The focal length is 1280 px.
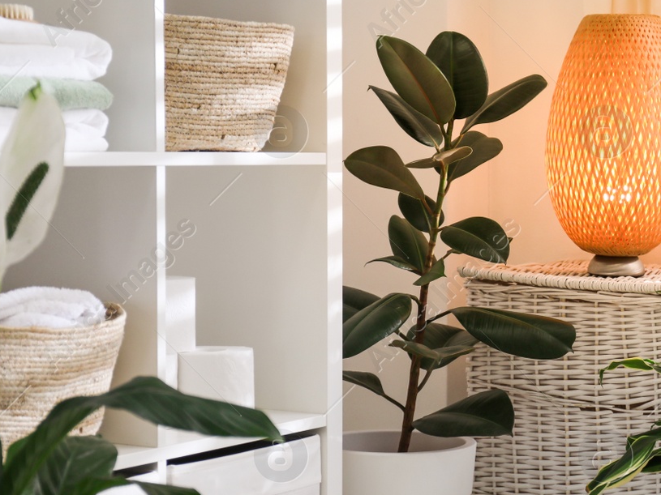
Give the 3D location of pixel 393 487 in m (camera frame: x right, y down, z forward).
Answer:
(0.12, 0.45, 2.38)

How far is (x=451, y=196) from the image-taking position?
2.94 metres

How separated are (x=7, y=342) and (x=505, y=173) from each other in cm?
163

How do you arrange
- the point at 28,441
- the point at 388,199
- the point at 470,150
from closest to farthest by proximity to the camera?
the point at 28,441, the point at 470,150, the point at 388,199

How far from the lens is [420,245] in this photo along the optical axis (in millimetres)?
2414

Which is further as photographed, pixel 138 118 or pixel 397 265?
pixel 397 265

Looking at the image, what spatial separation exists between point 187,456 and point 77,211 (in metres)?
0.43

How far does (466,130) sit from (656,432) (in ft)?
2.16

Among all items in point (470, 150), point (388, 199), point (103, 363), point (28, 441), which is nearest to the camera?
point (28, 441)

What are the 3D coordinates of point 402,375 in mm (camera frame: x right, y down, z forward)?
(164, 291, 2900)

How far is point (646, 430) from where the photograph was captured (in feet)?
8.04

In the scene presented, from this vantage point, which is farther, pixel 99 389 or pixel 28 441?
pixel 99 389

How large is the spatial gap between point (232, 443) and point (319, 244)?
0.40m

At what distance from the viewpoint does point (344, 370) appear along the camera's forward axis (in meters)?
2.69

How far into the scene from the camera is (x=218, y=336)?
8.02 feet

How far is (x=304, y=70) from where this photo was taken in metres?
2.31

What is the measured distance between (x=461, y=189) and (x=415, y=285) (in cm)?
59

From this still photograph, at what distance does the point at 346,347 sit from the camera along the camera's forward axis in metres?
2.32

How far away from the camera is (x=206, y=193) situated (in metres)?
2.44

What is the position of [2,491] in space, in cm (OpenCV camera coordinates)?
(-34, 26, 138)

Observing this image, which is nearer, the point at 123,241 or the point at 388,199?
the point at 123,241

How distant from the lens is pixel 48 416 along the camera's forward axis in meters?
1.34

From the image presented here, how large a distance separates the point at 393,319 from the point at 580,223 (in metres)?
0.52
